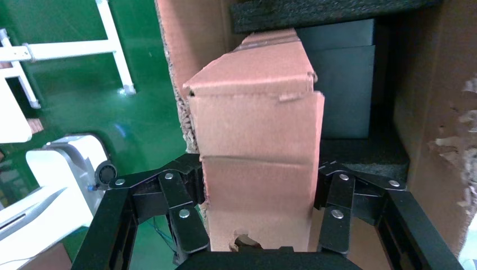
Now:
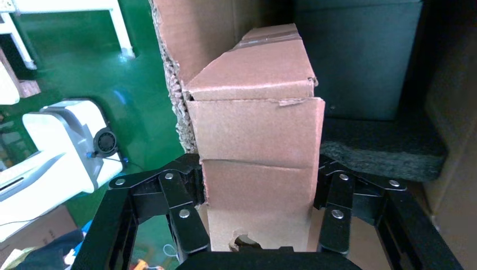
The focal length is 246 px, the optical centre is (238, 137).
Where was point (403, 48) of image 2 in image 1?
[365, 79]
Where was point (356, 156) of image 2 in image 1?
hidden
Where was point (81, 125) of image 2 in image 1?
[83, 159]
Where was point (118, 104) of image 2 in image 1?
[119, 137]
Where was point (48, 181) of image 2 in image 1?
[49, 217]
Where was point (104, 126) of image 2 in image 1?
[105, 159]
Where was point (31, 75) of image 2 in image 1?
[36, 113]
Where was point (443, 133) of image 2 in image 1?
[406, 146]
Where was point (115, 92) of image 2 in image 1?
[115, 126]
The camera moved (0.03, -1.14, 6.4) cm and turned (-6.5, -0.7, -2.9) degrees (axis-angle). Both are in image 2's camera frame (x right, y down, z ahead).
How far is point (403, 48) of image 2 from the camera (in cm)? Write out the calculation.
In image 1: (365, 79)
Lens distortion: small
With the camera's turn undone = (365, 79) rotated by (6.5, 0.7, 2.9) degrees = (377, 55)
Disparity in x = 377 − 403 = -26 px
Pixels from centre = 377 − 238 = 139 px
Depth = (focal length × move right − pixels from centre × move ahead) / disparity = (246 × 0.03 − 139 × 6.4) / (-26) = (7.38 − 889.6) / (-26) = -882.22 / (-26) = 33.9 cm
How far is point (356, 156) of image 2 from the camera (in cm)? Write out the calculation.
In image 1: hidden, so can't triangulate
Depth ≈ 34.9 cm
